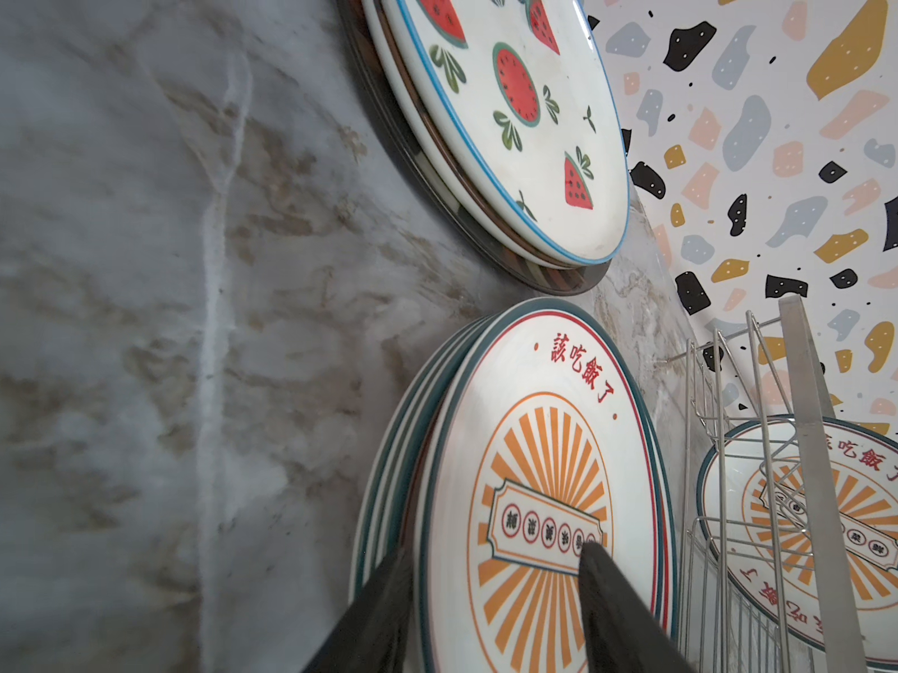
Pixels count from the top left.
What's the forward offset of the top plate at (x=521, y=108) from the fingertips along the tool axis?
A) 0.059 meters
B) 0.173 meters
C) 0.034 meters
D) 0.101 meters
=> B
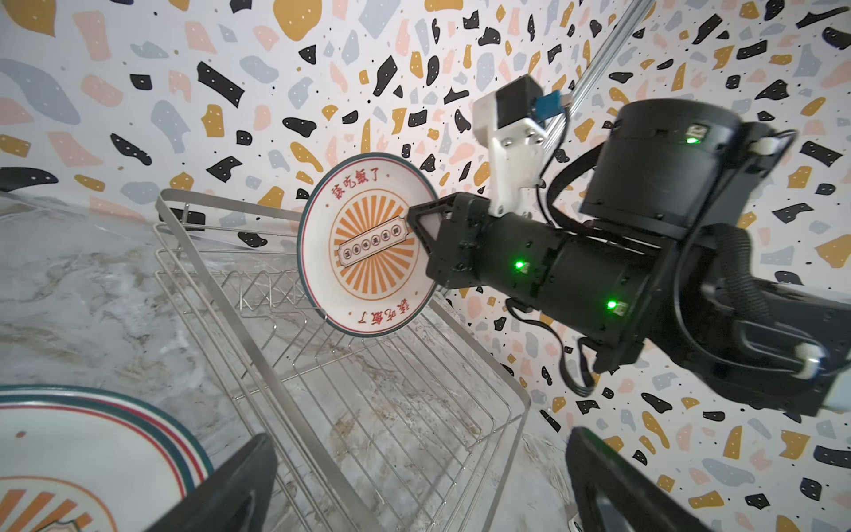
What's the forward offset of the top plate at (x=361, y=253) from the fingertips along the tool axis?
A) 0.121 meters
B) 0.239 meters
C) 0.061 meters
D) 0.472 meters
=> B
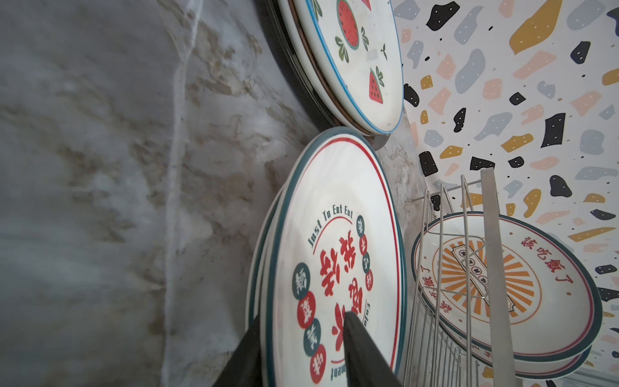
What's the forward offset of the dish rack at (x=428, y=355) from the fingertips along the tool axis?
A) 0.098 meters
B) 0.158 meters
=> B
